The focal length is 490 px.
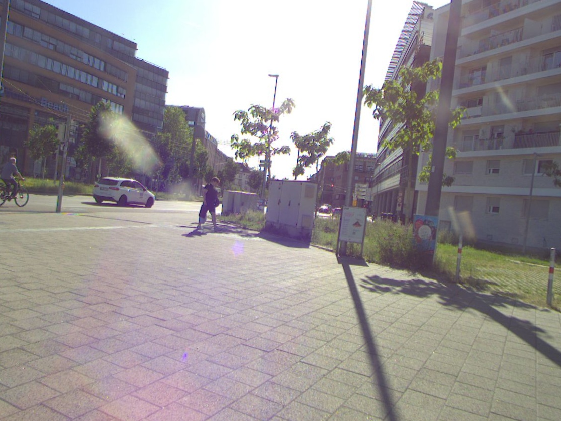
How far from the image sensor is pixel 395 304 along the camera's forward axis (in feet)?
24.1

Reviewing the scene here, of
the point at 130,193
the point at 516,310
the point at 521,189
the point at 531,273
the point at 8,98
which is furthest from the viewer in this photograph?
the point at 8,98

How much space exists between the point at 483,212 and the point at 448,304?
127 ft

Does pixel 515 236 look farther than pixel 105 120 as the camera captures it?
Yes

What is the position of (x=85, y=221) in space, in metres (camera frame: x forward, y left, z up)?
(14.75, 5.98, -0.33)

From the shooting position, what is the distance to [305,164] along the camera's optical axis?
32.5 metres

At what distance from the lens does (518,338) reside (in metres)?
6.22

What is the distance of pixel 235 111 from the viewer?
23461mm

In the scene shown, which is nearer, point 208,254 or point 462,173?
point 208,254

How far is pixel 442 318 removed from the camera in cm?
682

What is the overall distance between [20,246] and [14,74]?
240 ft

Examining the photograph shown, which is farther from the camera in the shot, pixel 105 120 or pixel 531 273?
pixel 105 120

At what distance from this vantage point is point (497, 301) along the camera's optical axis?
8.61 m

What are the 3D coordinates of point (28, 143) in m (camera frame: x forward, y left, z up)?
(63.57, 33.72, 8.62)

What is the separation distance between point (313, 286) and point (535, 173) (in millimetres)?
36864

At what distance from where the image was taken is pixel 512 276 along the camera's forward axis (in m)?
13.3

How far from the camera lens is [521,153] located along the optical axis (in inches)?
1562

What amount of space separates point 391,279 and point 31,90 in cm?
7714

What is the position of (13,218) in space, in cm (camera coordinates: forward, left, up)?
(1362, 767, -23)

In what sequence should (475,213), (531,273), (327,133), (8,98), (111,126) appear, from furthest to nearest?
(8,98)
(475,213)
(111,126)
(327,133)
(531,273)

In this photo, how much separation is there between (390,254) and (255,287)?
5579 mm

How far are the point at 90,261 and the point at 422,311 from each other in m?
5.17

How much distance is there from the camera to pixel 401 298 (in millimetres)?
7901
